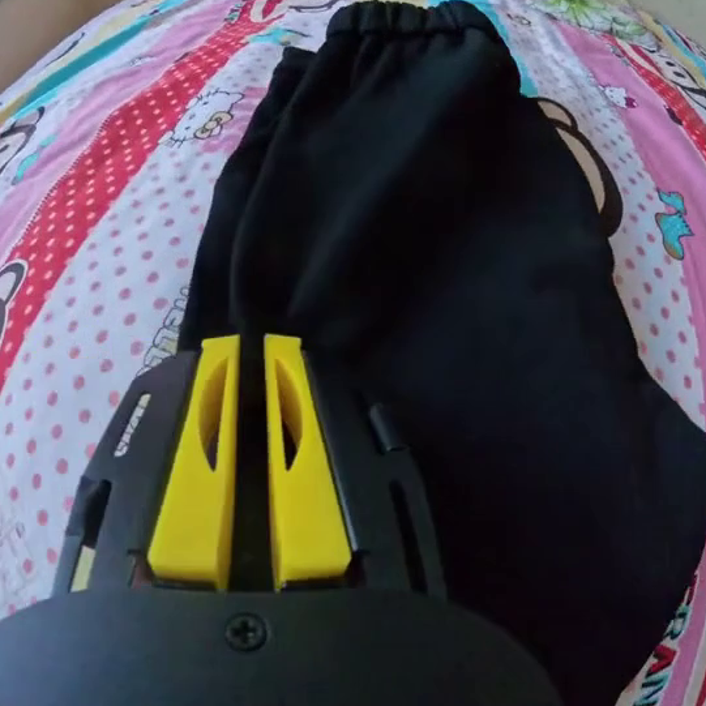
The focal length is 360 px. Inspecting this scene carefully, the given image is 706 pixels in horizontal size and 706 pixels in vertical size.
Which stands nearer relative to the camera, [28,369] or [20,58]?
[28,369]

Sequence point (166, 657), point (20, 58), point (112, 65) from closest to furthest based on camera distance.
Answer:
point (166, 657) → point (112, 65) → point (20, 58)

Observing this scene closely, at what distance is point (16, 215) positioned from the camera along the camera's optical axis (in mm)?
281

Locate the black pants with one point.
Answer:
[454,338]

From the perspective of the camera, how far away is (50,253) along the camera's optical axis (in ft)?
0.801

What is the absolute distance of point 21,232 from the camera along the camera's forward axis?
26.6 cm

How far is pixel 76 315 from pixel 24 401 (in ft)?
0.253

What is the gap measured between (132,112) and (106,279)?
286 millimetres

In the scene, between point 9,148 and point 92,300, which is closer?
point 92,300

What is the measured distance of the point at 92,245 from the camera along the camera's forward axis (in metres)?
0.244

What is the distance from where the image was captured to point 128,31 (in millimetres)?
527

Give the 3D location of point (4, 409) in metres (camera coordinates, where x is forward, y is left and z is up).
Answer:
(0.181, 0.251, -0.044)

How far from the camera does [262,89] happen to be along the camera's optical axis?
33.2 cm

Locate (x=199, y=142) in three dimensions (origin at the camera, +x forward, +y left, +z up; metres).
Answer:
(0.294, 0.137, 0.205)

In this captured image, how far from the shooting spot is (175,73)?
0.381 meters

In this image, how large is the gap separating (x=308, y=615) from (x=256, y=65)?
1.690 ft

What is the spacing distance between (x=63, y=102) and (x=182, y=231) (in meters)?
0.490

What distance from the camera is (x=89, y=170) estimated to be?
0.966ft
